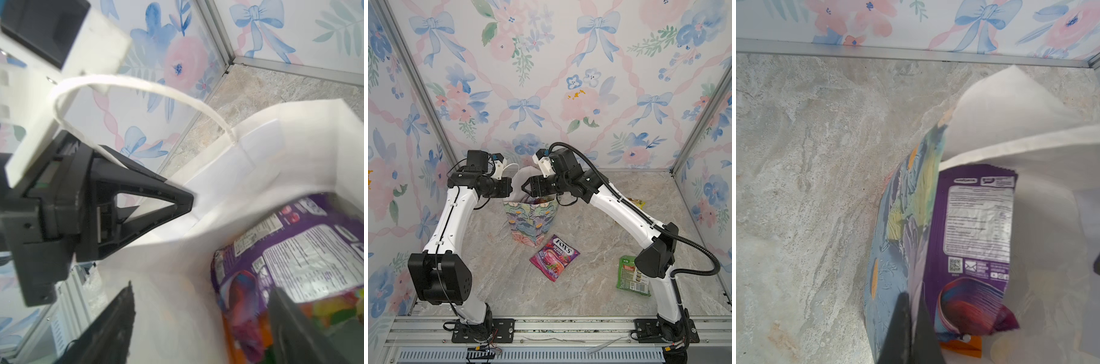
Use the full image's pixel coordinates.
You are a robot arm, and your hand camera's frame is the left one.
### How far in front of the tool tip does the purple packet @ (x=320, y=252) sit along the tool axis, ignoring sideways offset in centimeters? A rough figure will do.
7 cm

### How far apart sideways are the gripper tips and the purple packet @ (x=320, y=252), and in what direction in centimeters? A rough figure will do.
Right 10 cm

